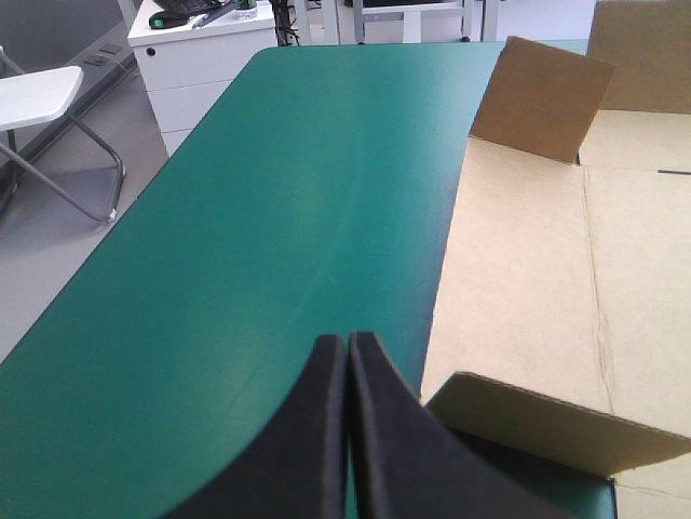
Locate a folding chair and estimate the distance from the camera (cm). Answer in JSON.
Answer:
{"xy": [43, 108], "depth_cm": 153.0}

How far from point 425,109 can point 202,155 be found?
233 mm

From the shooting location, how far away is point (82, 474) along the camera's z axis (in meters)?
0.286

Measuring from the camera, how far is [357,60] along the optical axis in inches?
26.46

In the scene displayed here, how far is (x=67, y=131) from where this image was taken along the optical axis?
7.655 ft

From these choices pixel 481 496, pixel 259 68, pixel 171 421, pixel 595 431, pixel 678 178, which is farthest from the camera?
pixel 259 68

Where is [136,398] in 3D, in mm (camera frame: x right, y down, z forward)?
(-121, 98, 319)

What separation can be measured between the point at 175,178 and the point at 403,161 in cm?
21.2

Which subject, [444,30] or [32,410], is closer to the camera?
[32,410]

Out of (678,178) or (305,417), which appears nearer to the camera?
(305,417)

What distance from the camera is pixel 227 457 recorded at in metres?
0.285

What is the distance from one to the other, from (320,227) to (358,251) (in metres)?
0.044

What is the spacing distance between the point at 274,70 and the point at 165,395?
465mm

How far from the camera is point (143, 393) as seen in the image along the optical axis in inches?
12.67

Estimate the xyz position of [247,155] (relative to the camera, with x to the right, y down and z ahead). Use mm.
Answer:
(-91, -76, 522)

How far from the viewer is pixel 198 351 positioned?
13.42 inches

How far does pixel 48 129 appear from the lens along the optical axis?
2.280 m

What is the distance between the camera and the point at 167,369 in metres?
0.333
